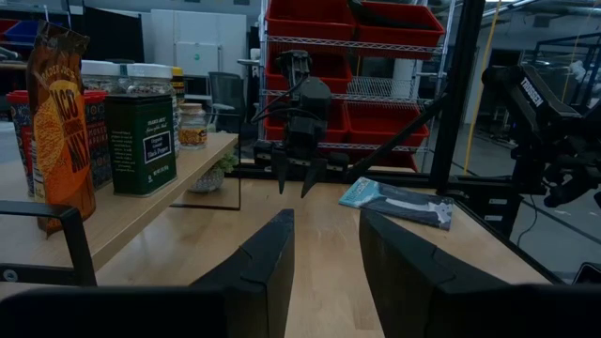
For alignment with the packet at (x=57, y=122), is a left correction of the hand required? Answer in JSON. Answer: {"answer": true}
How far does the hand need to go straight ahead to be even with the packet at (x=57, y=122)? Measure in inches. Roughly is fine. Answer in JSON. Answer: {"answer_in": 3}
